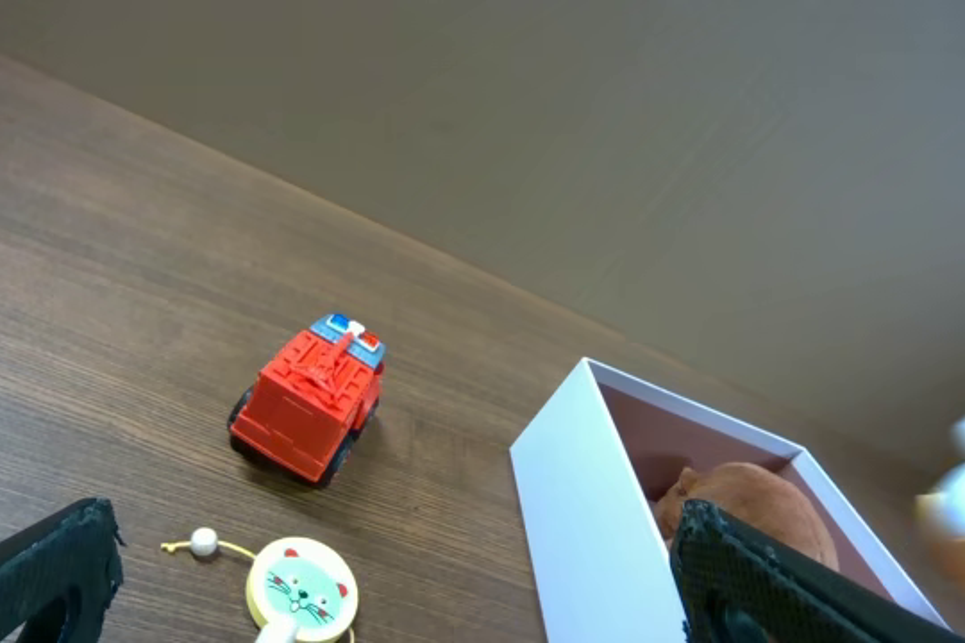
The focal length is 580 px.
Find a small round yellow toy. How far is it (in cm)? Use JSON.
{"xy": [299, 581], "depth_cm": 25.7}
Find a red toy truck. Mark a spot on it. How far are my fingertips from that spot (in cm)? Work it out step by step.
Where the fingertips would meet: at (392, 528), depth ≈ 9.5 cm
Red toy truck: at (302, 411), depth ≈ 27.0 cm
Forward = object depth − fingertip depth = 27.0 − 9.5 = 17.5 cm
Right of the fingertips ≈ -4.3 cm
Down from the fingertips ≈ 0.7 cm
Straight-line distance = √(forward² + right² + down²) = √(17.5² + (-4.3)² + 0.7²) = 18.0 cm
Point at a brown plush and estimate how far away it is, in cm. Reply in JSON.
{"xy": [751, 493], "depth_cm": 34.3}
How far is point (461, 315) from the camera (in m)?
0.539
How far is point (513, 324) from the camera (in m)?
0.573
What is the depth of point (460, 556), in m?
0.317
